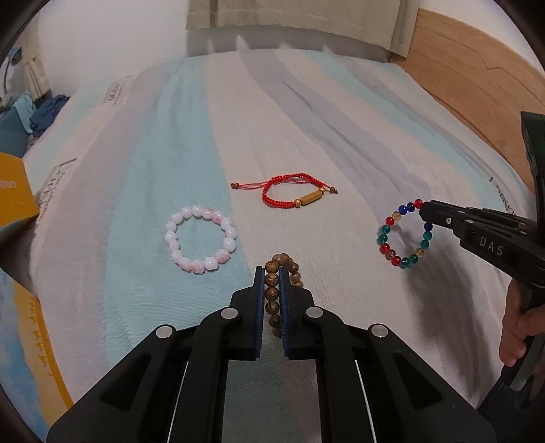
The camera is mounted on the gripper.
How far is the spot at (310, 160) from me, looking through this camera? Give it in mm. 275 millimetres.
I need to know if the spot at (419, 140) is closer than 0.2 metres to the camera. No.
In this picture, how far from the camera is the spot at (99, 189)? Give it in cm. 22.7 centimetres.
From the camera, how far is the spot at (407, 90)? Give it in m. 0.682 metres.
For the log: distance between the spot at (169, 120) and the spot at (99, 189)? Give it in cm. 20.6 centimetres.
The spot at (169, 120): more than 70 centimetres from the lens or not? No.
